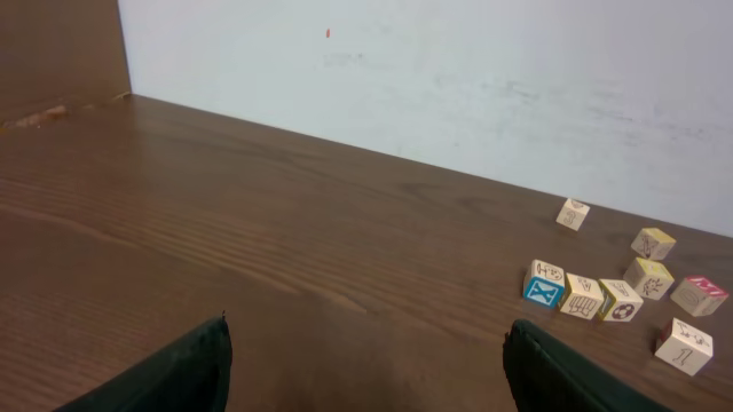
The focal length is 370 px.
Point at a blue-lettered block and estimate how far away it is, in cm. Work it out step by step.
Pixel: (543, 279)
Edges: (537, 303), (551, 264)
Span in the image = sqrt((551 - 537)^2 + (303 - 264)^2) = 41 px
Real span ≈ 4.2 cm
Depth = focal length * real span / span in the image = 370 * 4.2 / 41 = 37.9 cm
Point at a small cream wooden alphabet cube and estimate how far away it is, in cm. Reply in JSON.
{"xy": [653, 244], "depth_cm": 46.6}
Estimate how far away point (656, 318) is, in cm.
38.0
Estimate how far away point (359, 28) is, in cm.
53.8
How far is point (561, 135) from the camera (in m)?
0.550
